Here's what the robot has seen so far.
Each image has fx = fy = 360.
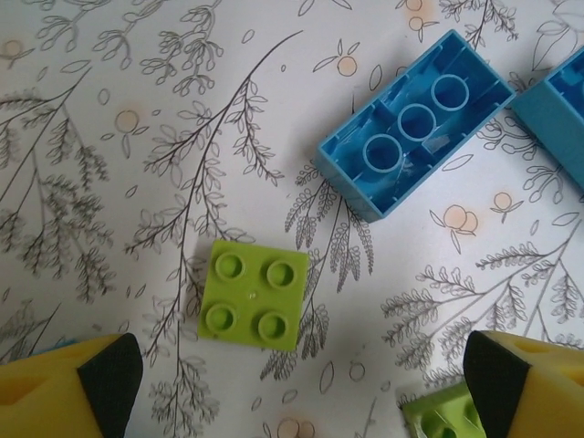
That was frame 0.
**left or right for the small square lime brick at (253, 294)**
To line up with the small square lime brick at (253, 294), the gripper must shift left.

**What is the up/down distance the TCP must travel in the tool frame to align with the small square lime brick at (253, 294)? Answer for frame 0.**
According to the wrist camera, the small square lime brick at (253, 294) sits relative to the claw's center line at 1 millimetre up.

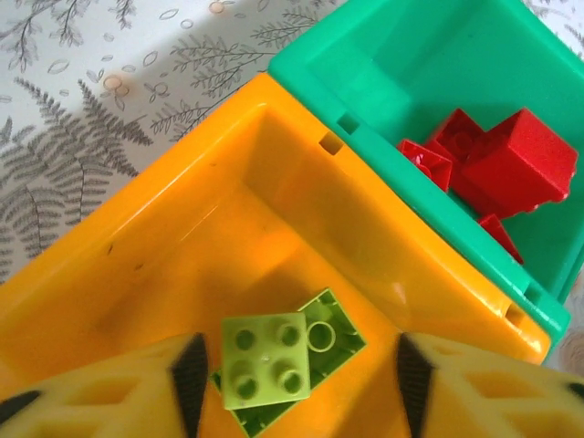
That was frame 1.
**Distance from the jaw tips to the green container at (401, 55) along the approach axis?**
In the gripper's forward direction, the gap from the tips to the green container at (401, 55) measures 162 millimetres.

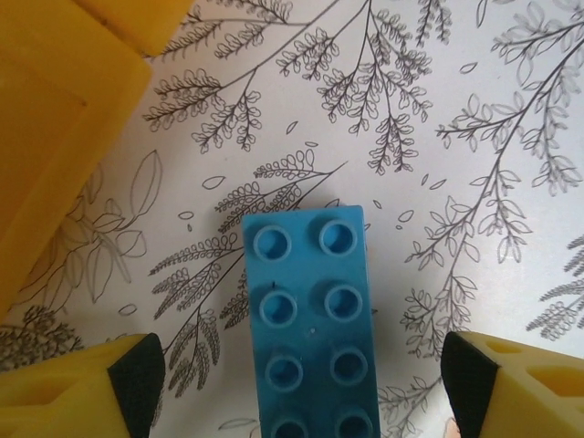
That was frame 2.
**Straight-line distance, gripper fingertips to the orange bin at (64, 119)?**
The orange bin at (64, 119) lies roughly 77 millimetres from the fingertips.

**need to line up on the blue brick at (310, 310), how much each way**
To face the blue brick at (310, 310) head-on, the hand should translate 2 millimetres right and 11 millimetres up.

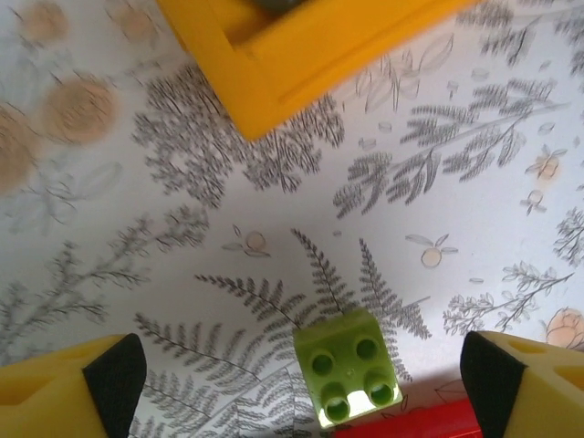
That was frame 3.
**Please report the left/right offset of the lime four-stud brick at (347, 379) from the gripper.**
The left-right offset of the lime four-stud brick at (347, 379) with respect to the end effector is 16 millimetres right.

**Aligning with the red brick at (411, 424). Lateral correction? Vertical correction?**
Aligning the claw with the red brick at (411, 424) in the gripper's frame takes 43 millimetres right and 58 millimetres down.

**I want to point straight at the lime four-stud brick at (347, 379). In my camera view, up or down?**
In the wrist camera image, pointing straight at the lime four-stud brick at (347, 379) requires the gripper to move down.

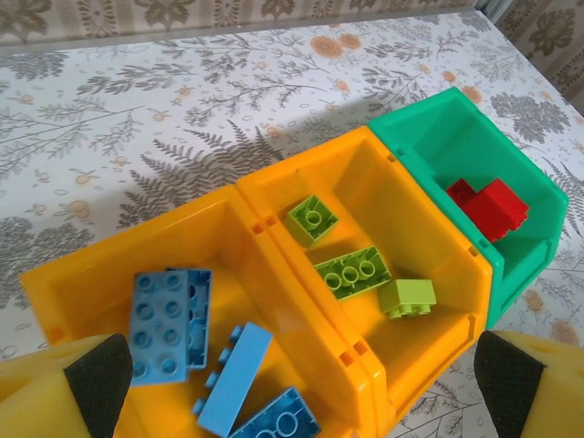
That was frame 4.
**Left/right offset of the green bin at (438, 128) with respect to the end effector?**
The horizontal offset in the image from the tool tip to the green bin at (438, 128) is 139 millimetres right.

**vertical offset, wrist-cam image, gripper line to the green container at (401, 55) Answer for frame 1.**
In the eye-in-hand camera, the up/down gap between the gripper's aim and the green container at (401, 55) is 68 millimetres up.

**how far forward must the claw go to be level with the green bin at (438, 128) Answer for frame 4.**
The forward offset of the green bin at (438, 128) from the gripper's fingertips along the gripper's axis is 285 millimetres.

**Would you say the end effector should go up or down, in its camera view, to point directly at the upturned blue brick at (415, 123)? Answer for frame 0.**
Judging by the wrist camera, the tool tip reaches alignment with the upturned blue brick at (415, 123) by moving up.

